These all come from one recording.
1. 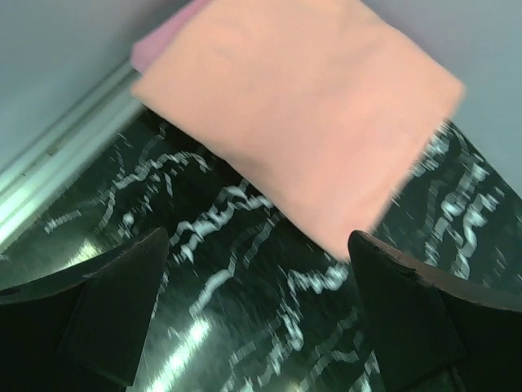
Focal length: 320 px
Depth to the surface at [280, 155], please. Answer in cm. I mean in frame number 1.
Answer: Looks like 28.2 cm.
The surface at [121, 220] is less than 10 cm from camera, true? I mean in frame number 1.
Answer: no
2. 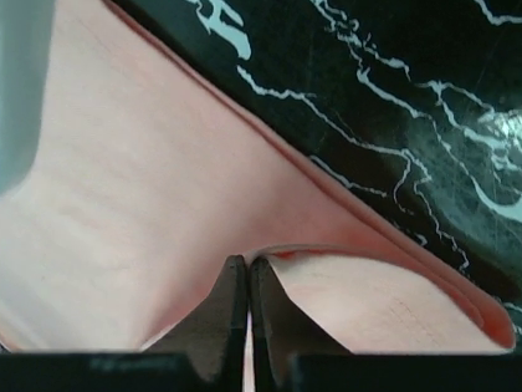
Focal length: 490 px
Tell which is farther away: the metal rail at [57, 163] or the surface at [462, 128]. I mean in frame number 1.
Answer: The surface at [462, 128] is farther.
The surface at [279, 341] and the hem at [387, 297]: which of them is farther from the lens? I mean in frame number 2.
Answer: It's the hem at [387, 297].
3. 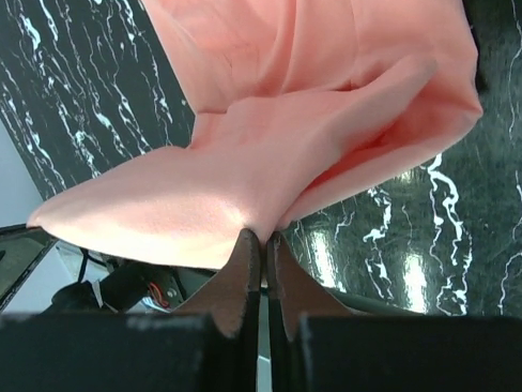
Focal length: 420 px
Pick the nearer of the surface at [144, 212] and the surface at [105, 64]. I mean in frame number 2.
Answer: The surface at [105, 64] is nearer.
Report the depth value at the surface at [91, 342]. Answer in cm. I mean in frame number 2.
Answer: Close to 47.4 cm.
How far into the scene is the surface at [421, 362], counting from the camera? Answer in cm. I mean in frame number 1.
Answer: I'd say 8.3 cm.
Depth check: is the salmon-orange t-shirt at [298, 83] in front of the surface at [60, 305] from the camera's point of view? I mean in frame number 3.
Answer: yes
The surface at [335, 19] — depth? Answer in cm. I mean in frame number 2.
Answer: Its depth is about 13.8 cm.
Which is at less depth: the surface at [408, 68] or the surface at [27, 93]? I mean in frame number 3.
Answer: The nearer one is the surface at [408, 68].
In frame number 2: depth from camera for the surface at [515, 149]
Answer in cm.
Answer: I'd say 13.4 cm.
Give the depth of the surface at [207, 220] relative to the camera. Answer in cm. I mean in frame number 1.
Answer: Maybe 28.9 cm.
